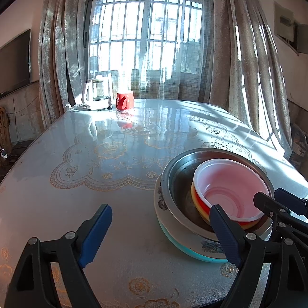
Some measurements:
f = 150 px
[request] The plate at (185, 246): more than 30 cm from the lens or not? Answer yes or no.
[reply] No.
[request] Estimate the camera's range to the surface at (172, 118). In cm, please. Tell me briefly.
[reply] It's 61.2 cm away.
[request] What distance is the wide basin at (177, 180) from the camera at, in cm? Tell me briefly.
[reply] Looks like 20.9 cm.
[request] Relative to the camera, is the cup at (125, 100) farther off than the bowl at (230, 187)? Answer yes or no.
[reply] Yes.
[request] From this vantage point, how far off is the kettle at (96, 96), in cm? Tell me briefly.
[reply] Its depth is about 70.0 cm.
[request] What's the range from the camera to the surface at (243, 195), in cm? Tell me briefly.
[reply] Roughly 19.6 cm from the viewpoint.
